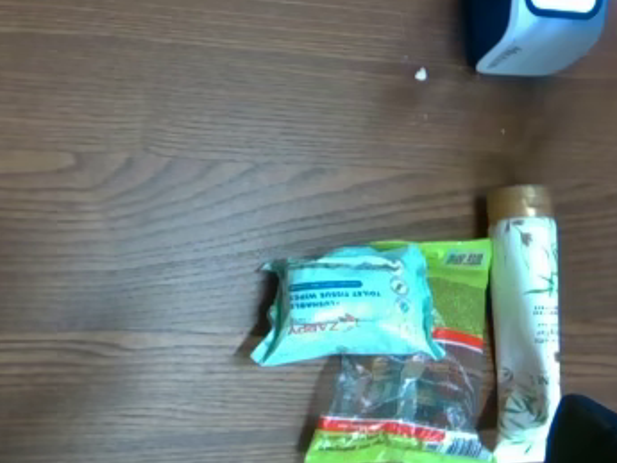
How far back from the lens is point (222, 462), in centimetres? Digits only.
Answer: 40
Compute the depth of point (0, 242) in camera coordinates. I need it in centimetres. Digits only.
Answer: 36
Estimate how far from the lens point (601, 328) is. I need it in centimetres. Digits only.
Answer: 53
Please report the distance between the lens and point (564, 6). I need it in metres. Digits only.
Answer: 0.47
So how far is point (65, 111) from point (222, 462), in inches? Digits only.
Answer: 11
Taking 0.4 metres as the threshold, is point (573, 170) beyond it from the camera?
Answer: Yep.
